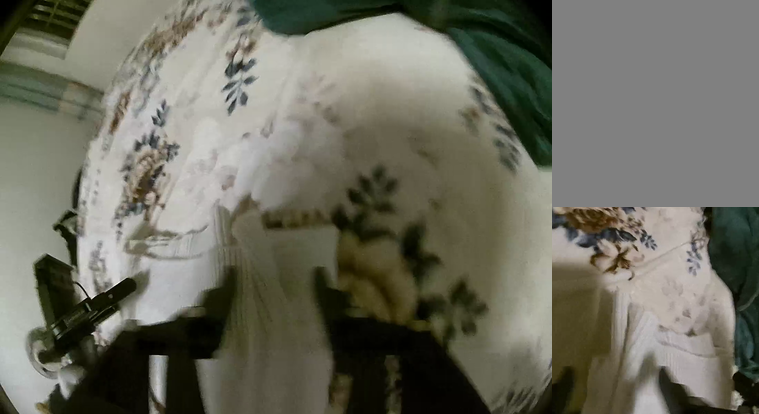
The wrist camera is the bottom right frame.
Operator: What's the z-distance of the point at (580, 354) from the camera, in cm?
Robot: 13.0 centimeters.
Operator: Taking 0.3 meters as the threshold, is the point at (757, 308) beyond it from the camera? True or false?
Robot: True.
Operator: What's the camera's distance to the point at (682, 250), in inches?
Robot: 11.3 inches.
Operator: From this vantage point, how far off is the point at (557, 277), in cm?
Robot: 12.4 centimeters.
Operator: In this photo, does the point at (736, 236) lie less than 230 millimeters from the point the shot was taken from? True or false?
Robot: False.
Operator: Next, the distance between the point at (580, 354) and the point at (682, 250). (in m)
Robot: 0.243 meters.
